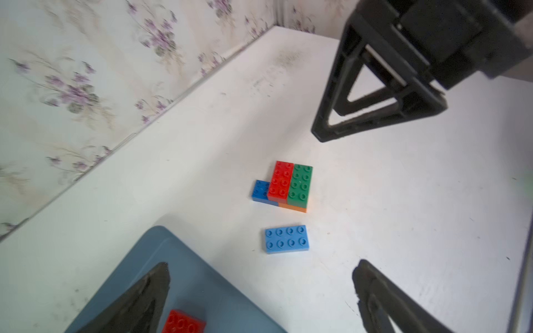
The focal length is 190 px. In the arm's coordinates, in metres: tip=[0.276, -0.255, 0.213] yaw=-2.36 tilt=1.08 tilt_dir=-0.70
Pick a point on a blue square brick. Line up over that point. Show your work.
Blue square brick: pixel (287, 238)
Going straight down, the gripper lands at: (287, 289)
Offset right in the image ≈ 0.005 m
Offset up in the image ≈ 0.059 m
Image right, in the arm's axes = (cos(yaw), sin(yaw)) = (cos(-2.36), sin(-2.36)) = (-0.710, -0.704)
Image up, in the arm's axes = (-sin(yaw), cos(yaw)) = (0.704, -0.710)
Move = offset right × image right + offset up × image up = 0.005 × (-0.710, -0.704) + 0.059 × (0.704, -0.710) = (0.038, -0.045) m
New position = tip + move = (0.276, -0.255) + (0.038, -0.045) = (0.314, -0.300) m
Length of the move = √(0.038² + (-0.045)²) = 0.059 m
Lined up before moving (within 0.02 m)? 0.059 ≥ 0.02, so no
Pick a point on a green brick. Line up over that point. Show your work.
Green brick: pixel (302, 172)
Going straight down, the gripper lands at: (287, 289)
Offset right in the image ≈ 0.038 m
Offset up in the image ≈ 0.151 m
Image right, in the arm's axes = (cos(yaw), sin(yaw)) = (cos(-2.36), sin(-2.36)) = (-0.710, -0.704)
Image up, in the arm's axes = (-sin(yaw), cos(yaw)) = (0.704, -0.710)
Move = offset right × image right + offset up × image up = 0.038 × (-0.710, -0.704) + 0.151 × (0.704, -0.710) = (0.079, -0.134) m
New position = tip + move = (0.276, -0.255) + (0.079, -0.134) = (0.355, -0.389) m
Length of the move = √(0.079² + (-0.134)²) = 0.156 m
Lined up before moving (within 0.02 m)? 0.156 ≥ 0.02, so no
